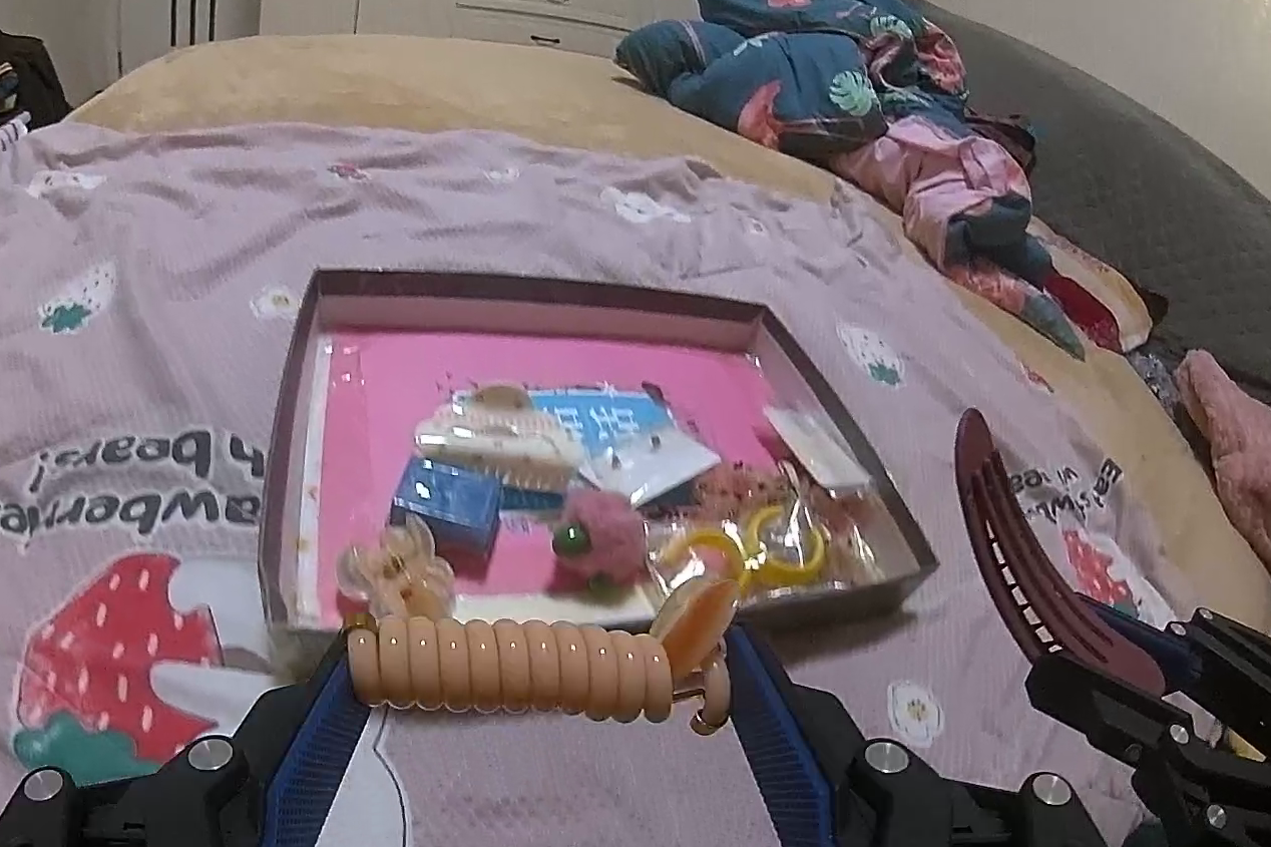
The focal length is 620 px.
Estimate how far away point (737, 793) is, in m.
0.206
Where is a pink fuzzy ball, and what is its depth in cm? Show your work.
Location: (598, 536)
Edges: (555, 533), (645, 538)
Apparent span = √((645 - 555)² + (538 - 533)²) = 90 px
Real span ≈ 3.7 cm
Distance = focal length · real span / apparent span = 620 · 3.7 / 90 = 25.5 cm
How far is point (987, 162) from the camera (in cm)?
70.5
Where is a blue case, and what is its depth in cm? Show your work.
Location: (459, 505)
Edges: (394, 497), (498, 523)
Apparent span = √((498 - 394)² + (523 - 497)²) = 107 px
Real span ≈ 4.3 cm
Distance = focal length · real span / apparent span = 620 · 4.3 / 107 = 24.9 cm
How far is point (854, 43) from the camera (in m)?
0.910
